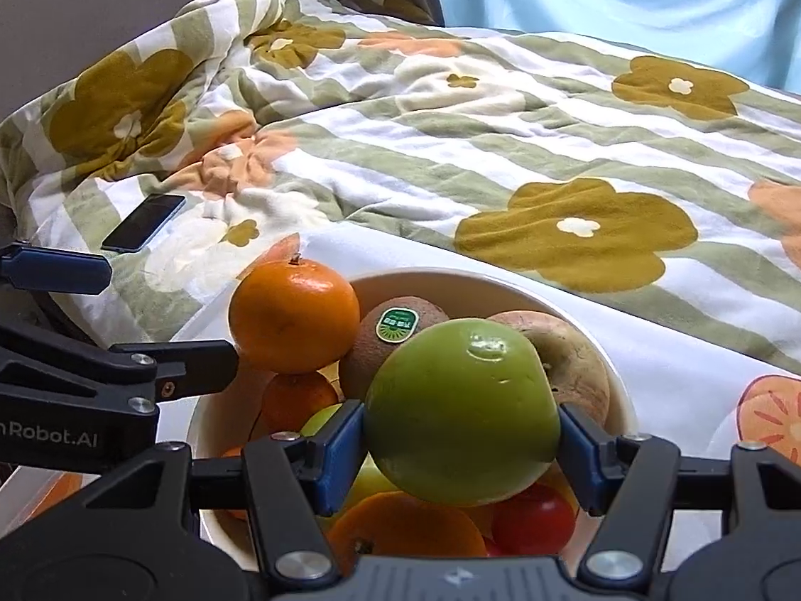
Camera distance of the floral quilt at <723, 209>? 68.0 centimetres
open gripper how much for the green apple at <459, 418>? 4.7 centimetres
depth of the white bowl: 23.2 centimetres
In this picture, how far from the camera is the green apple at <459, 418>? 11.7 centimetres
